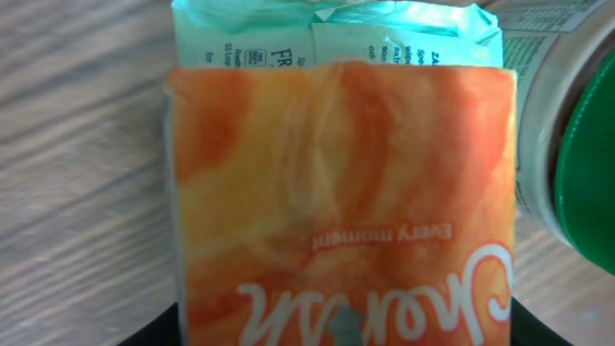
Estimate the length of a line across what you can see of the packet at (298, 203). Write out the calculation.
Physical size ~ 5.4 cm
Opposite edges: (173, 203), (514, 203)
Size in the image = 514 - 173 = 341 px
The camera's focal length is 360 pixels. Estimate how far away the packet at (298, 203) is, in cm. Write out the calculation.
Depth = focal length * physical size / size in the image = 360 * 5.4 / 341 = 5.7 cm
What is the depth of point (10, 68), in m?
0.099
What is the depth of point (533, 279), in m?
0.175
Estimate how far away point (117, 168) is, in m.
0.114
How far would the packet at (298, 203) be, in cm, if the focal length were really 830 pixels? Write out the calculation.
Depth = focal length * physical size / size in the image = 830 * 5.4 / 341 = 13.1 cm
